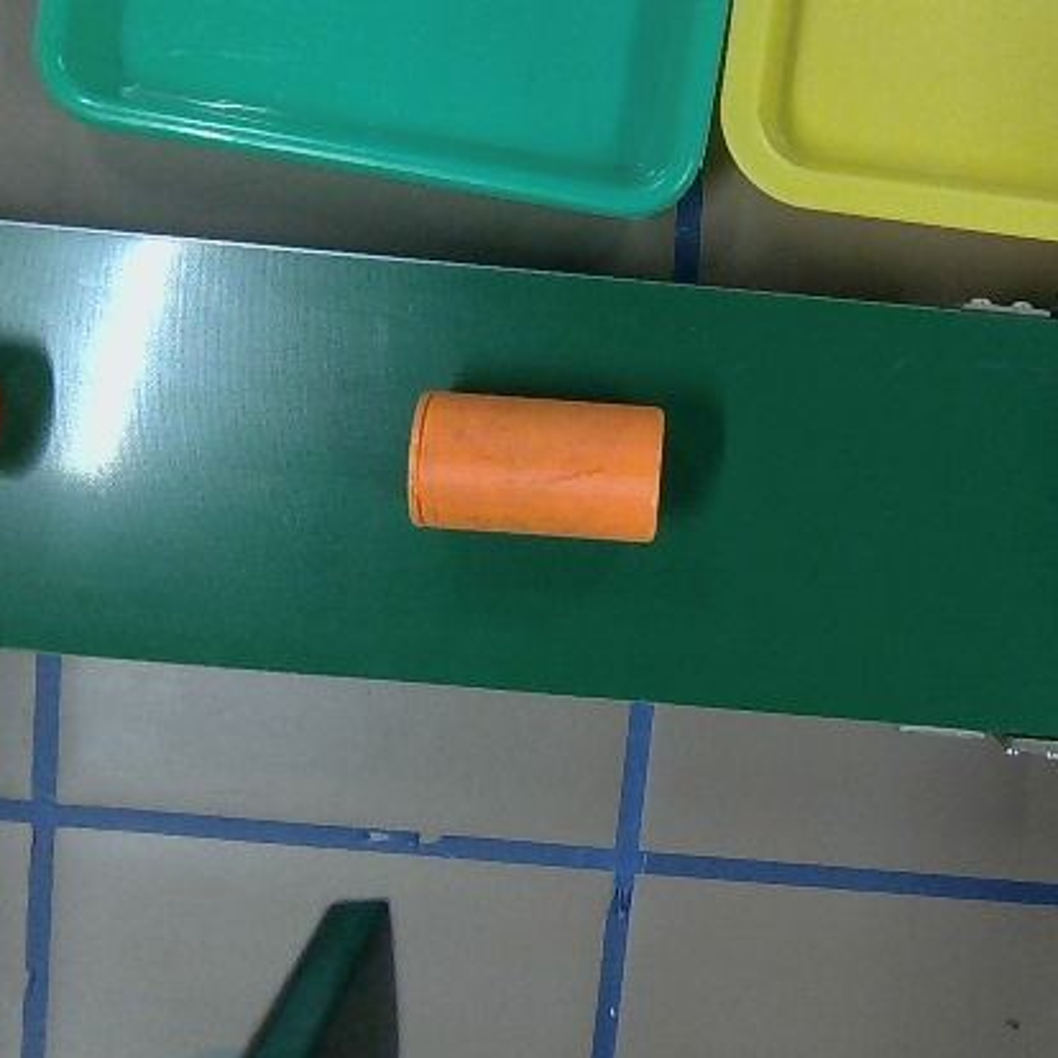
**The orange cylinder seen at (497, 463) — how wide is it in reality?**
4.4 cm

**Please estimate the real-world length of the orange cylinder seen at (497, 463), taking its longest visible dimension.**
8.1 cm

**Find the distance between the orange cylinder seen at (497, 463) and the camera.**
38.7 cm

